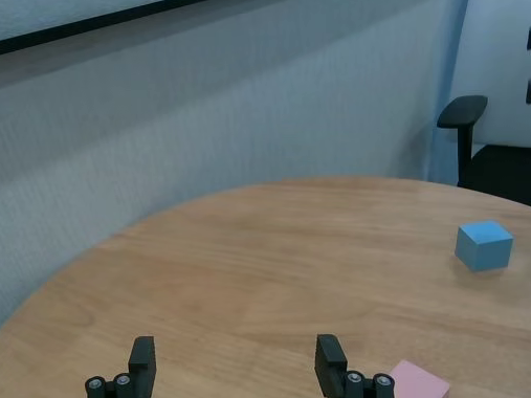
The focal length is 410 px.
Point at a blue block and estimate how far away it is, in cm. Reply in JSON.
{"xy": [483, 242], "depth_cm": 34.0}
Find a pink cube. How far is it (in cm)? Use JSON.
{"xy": [420, 393], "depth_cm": 24.0}
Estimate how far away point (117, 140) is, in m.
0.517
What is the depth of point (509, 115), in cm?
114.4
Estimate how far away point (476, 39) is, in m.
1.112
